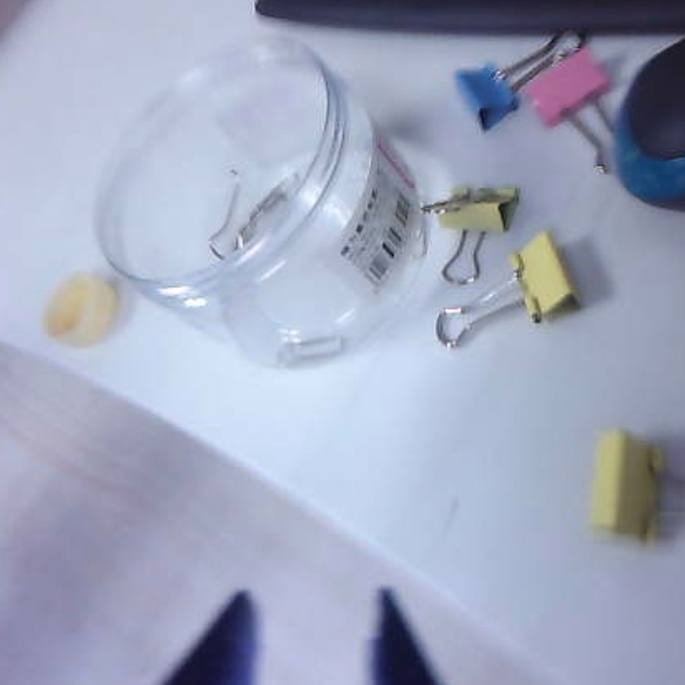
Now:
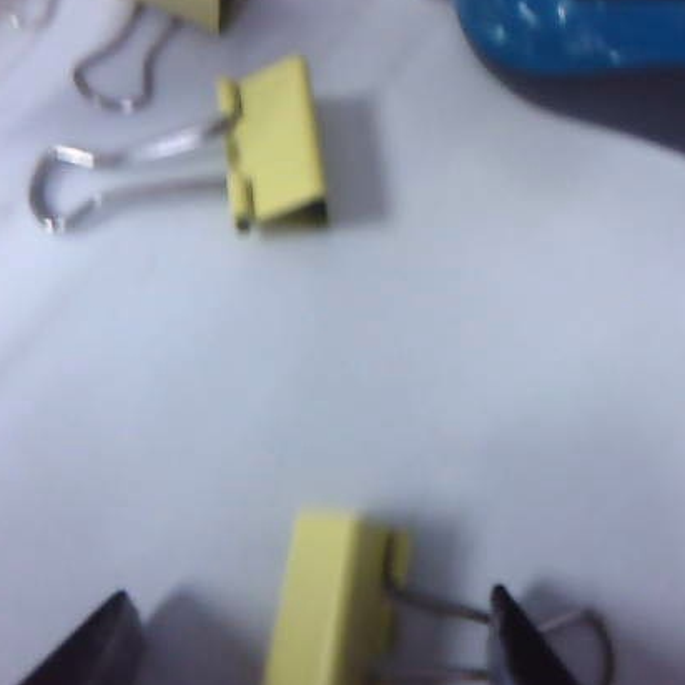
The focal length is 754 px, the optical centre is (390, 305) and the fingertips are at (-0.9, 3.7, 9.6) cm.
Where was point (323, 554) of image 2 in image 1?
[608, 450]
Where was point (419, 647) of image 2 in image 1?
[677, 502]
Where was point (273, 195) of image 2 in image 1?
[548, 300]
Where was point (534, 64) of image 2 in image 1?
[664, 195]
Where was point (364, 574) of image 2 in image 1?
[633, 461]
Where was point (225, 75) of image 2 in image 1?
[512, 251]
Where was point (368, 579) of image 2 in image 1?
[637, 465]
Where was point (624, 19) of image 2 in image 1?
out of view
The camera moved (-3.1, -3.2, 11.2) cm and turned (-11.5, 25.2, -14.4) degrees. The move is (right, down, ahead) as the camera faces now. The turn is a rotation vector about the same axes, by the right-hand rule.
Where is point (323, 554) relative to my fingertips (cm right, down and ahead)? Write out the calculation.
Same point in image 1: (608, 450)
Lens distortion: small
With the camera's turn undone = (608, 450) rotated by (11.5, -25.2, 14.4) degrees = (249, 301)
Shift in y = 301 - 554 = -253 px
Pixels from centre = 301 - 305 = -4 px
Depth = (focal length * move down - pixels from centre * move ahead) / shift = (754 * (-3.2) - (-4) * 11.2) / (-253) = (-2412.8 - (-44.8)) / (-253) = -2368 / (-253) = 9.4 cm
Right of the camera = (x - centre x) * depth / focal length = (323 - 390) * 9.4 / 754 = -0.8 cm
Down from the camera = (y - centre y) * depth / focal length = (554 - 305) * 9.4 / 754 = 3.1 cm
From the fingertips = (right, down, depth) - fingertips = (-0.8, 3.1, 9.4) - (-0.9, 3.7, 9.6) = (0.1, -0.6, -0.2) cm
Between the fingers? yes
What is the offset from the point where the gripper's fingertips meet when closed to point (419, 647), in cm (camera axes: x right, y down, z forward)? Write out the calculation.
Same point in image 1: (677, 502)
Lens distortion: small
With the camera's turn undone = (677, 502) rotated by (11.5, -25.2, 14.4) degrees = (297, 359)
Shift in y = 359 - 647 = -288 px
Pixels from centre = 359 - 305 = 54 px
Depth = (focal length * move down - pixels from centre * move ahead) / shift = (754 * (-3.2) - 54 * 11.2) / (-288) = (-2412.8 - 604.8) / (-288) = -3017.6 / (-288) = 10.5 cm
Right of the camera = (x - centre x) * depth / focal length = (419 - 390) * 10.5 / 754 = 0.4 cm
Down from the camera = (y - centre y) * depth / focal length = (647 - 305) * 10.5 / 754 = 4.8 cm
From the fingertips = (right, down, depth) - fingertips = (0.4, 4.8, 10.5) - (-0.9, 3.7, 9.6) = (1.3, 1.1, 0.9) cm
Between the fingers? maybe
